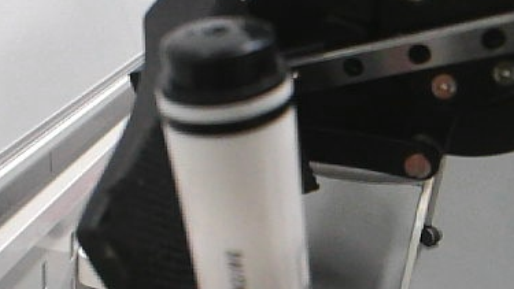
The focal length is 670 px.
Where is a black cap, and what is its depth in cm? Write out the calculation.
Pixel: (217, 58)
Edge pixels: (162, 65), (279, 56)
Span in the image = √((279 − 162)² + (65 − 56)²) = 117 px
True span ≈ 1.4 cm
Depth = focal length × true span / span in the image = 670 × 1.4 / 117 = 8.0 cm
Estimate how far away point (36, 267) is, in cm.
45.8
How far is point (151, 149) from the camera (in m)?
0.109
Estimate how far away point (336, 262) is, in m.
1.787
